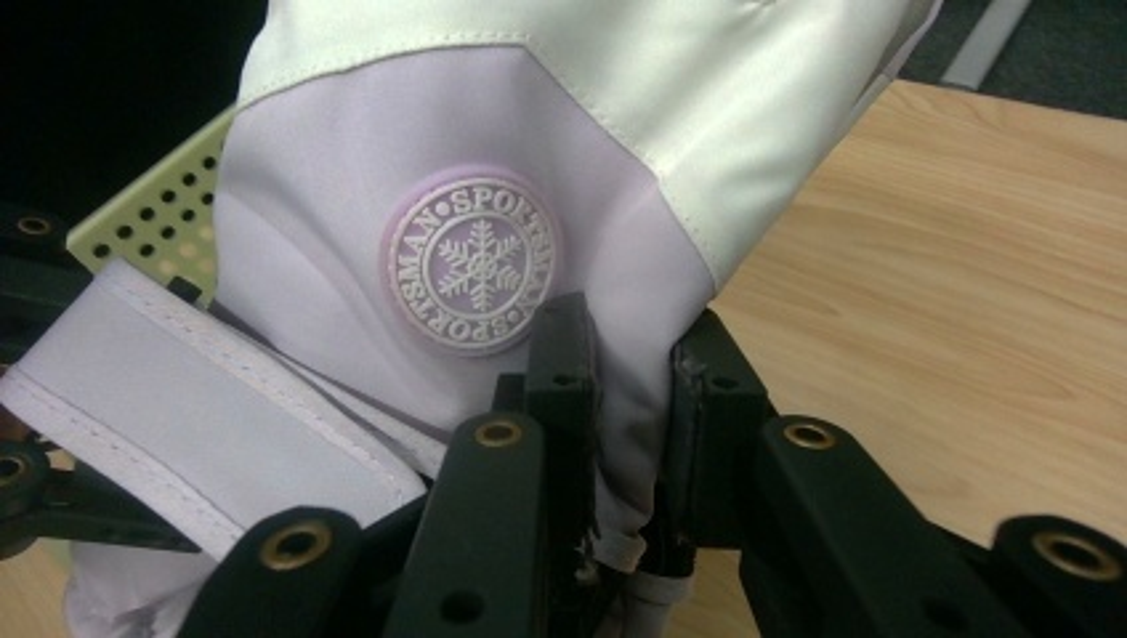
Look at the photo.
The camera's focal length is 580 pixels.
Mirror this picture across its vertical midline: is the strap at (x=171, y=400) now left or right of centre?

Right.

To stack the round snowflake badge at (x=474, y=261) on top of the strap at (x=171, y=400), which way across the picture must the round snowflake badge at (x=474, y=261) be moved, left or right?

Left.

